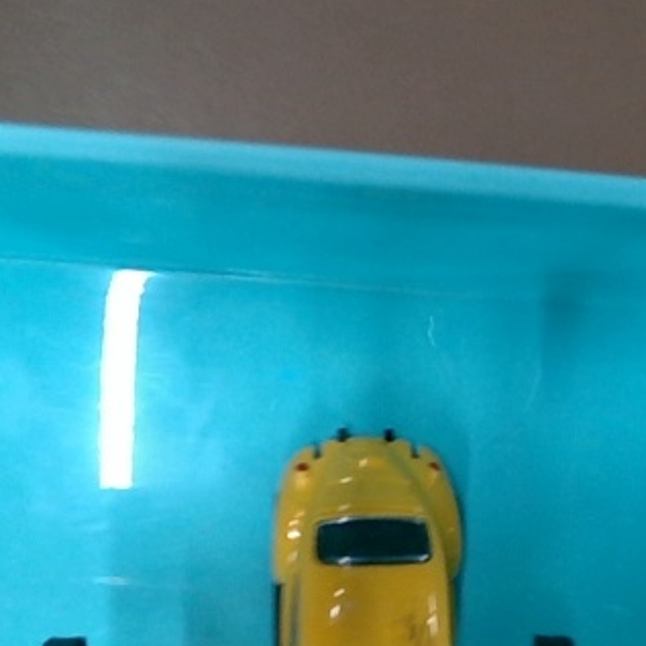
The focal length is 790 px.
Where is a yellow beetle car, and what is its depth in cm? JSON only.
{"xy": [365, 642], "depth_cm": 17.2}
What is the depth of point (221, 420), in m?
0.20
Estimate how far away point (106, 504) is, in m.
0.20
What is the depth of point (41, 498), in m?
0.20
